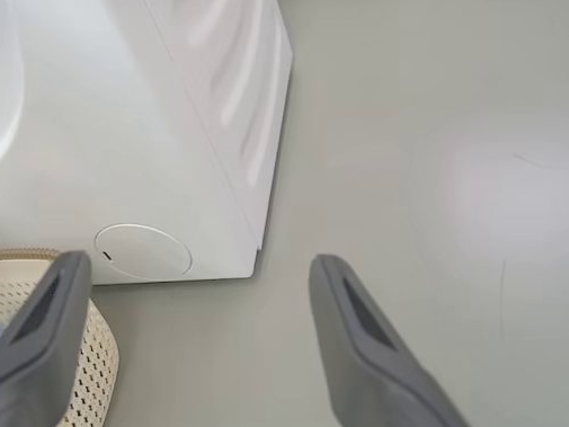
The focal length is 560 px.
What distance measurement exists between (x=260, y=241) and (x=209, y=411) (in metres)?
0.180

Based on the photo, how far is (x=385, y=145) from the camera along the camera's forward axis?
0.711 m

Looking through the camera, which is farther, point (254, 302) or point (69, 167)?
point (254, 302)

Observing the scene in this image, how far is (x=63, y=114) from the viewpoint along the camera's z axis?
44.0cm

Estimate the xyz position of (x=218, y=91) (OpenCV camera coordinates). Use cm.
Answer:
(-6.2, -11.7, 53.7)

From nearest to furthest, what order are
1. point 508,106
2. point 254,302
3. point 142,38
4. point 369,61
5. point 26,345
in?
1. point 26,345
2. point 142,38
3. point 254,302
4. point 508,106
5. point 369,61

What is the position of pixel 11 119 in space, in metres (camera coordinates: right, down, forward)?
(-0.236, -0.081, 0.459)

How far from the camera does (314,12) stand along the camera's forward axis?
96.8cm

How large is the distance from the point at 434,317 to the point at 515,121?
0.876 feet

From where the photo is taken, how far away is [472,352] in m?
0.520

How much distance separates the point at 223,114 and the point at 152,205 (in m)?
0.113

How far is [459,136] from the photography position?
27.06 inches

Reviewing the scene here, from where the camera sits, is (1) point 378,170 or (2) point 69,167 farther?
(1) point 378,170

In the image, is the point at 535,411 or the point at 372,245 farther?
the point at 372,245

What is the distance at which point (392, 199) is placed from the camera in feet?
2.144

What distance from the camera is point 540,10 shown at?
795 millimetres

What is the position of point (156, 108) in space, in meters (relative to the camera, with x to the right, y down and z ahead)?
(-0.098, -0.081, 0.426)

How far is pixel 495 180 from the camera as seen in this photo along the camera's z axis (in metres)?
0.633

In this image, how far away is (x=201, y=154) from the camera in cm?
48.8

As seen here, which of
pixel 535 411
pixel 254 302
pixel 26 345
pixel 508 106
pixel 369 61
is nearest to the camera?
pixel 26 345

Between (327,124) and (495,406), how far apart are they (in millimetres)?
403

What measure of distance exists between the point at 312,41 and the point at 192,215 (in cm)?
49.2

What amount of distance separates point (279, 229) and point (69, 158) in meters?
0.271
